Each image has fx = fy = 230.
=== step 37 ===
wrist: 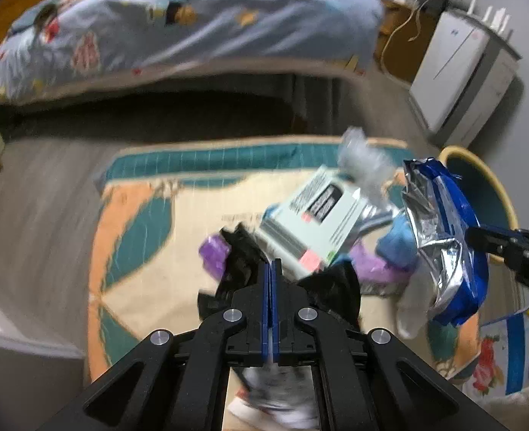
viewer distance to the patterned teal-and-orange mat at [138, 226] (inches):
10.3
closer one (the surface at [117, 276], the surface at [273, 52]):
surface at [117, 276]
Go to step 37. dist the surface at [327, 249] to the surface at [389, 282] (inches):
3.7
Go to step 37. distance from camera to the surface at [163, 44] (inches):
16.7
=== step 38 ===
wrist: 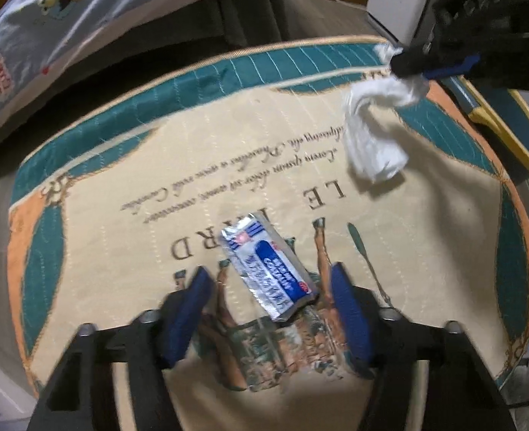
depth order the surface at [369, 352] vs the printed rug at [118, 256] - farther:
printed rug at [118, 256]
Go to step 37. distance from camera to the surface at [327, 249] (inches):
8.2
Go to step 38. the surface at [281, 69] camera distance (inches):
7.3
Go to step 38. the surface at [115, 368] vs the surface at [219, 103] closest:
surface at [115, 368]
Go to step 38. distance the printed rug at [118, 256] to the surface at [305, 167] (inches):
5.3
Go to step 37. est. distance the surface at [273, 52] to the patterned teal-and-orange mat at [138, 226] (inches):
16.0
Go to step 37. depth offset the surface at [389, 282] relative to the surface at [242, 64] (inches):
-8.0
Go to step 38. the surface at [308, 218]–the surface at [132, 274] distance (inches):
4.5
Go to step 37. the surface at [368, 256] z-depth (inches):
9.6
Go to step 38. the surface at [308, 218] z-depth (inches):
5.4
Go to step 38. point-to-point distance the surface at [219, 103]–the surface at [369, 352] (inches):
7.4
